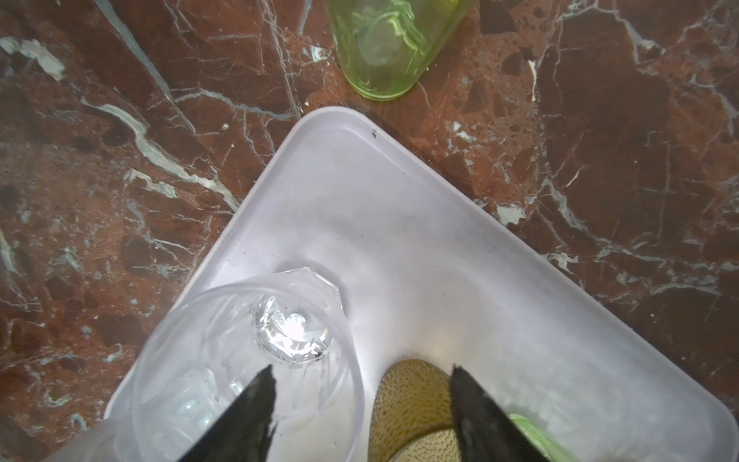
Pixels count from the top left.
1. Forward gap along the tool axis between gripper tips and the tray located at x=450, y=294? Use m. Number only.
0.087
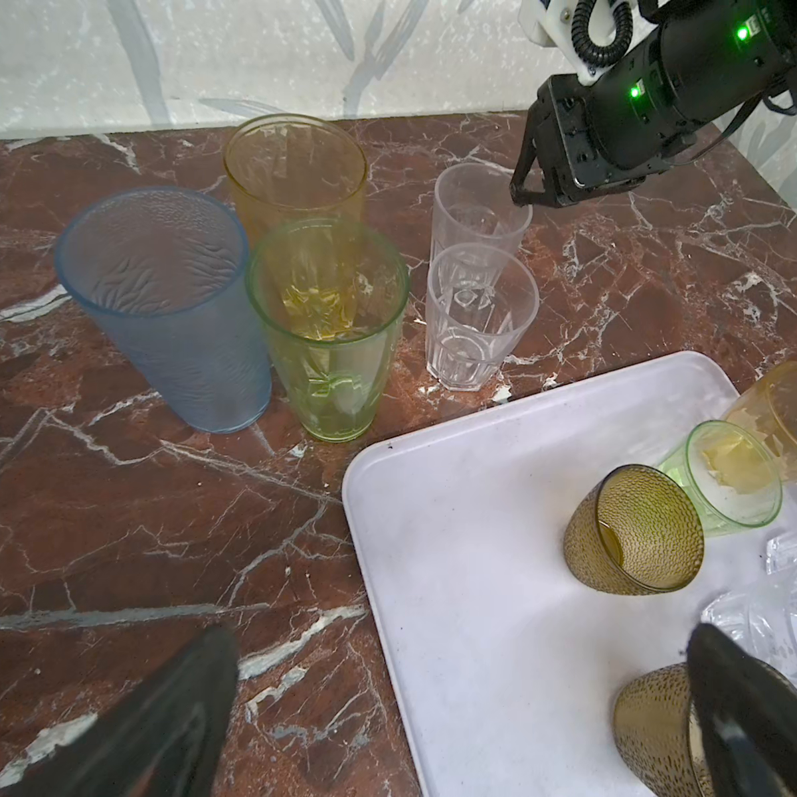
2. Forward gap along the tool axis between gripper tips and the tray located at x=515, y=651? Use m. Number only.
0.133
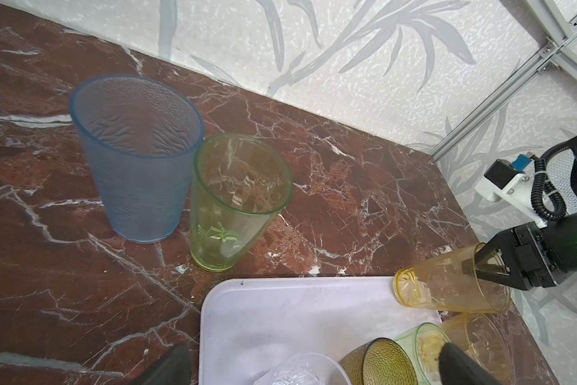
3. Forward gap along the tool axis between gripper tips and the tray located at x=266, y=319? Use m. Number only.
0.148
